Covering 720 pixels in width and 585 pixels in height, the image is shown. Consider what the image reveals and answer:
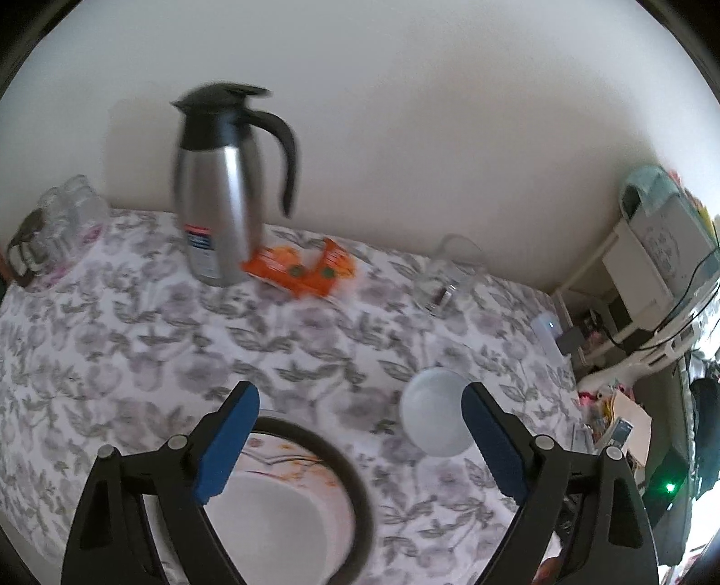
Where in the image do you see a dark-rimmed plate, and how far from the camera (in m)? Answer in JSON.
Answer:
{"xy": [354, 492], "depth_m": 0.218}

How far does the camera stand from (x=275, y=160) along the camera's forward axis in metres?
0.403

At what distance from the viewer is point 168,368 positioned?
0.944 feet

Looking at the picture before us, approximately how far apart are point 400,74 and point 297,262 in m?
0.313

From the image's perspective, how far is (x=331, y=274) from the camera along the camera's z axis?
1.274 feet

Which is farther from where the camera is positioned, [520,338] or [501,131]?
[520,338]

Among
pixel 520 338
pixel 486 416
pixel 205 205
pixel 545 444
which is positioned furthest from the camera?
pixel 520 338

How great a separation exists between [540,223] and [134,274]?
76.1 centimetres

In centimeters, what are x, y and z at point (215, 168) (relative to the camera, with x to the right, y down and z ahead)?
(-15.4, -13.5, 24.9)

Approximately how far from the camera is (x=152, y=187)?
407mm

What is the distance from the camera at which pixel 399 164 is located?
1.357ft

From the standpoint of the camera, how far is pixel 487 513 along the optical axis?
0.266 metres

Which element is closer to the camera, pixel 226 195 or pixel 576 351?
pixel 226 195

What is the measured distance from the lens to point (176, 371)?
289 mm

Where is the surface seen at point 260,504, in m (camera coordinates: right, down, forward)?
(-0.105, 0.222, 0.217)

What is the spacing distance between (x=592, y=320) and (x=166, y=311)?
100.0 centimetres

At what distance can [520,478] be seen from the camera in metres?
0.057

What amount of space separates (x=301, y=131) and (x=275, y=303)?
26.4 centimetres
